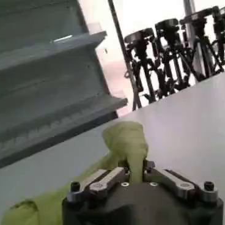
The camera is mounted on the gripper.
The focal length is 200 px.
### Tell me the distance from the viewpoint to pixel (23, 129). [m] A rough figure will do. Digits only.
1.1

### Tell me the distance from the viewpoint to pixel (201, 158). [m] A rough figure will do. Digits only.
0.3

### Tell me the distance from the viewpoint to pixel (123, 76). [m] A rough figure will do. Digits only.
1.5

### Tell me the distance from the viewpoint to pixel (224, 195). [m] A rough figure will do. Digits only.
0.2

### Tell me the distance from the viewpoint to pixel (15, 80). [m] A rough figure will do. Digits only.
1.2

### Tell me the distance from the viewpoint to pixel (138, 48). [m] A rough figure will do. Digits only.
1.2

